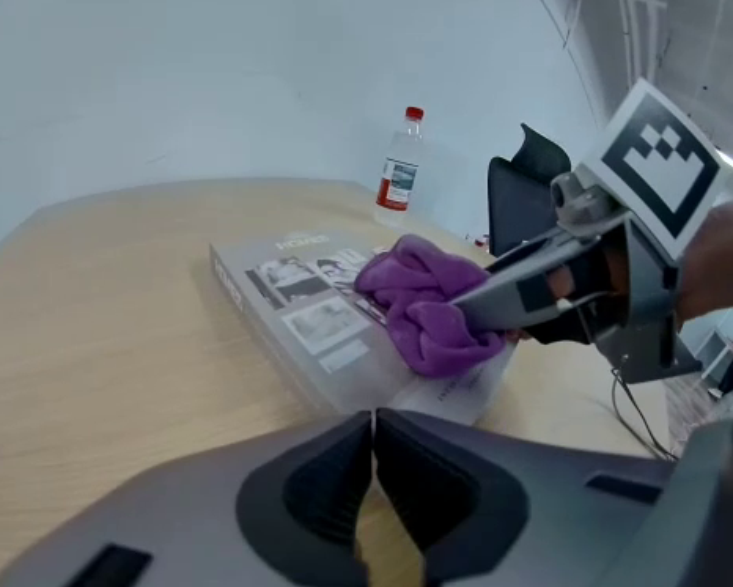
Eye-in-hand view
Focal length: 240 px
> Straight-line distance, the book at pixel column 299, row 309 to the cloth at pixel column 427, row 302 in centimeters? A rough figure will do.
about 9 centimeters
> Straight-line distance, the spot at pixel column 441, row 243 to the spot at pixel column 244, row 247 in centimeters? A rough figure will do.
about 38 centimeters
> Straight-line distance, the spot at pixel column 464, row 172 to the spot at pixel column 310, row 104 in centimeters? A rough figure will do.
about 86 centimeters
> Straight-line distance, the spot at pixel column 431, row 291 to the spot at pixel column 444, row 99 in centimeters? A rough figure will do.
about 108 centimeters
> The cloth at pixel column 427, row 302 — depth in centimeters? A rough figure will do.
about 15 centimeters
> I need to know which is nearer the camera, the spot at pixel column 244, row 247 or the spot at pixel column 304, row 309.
the spot at pixel column 304, row 309
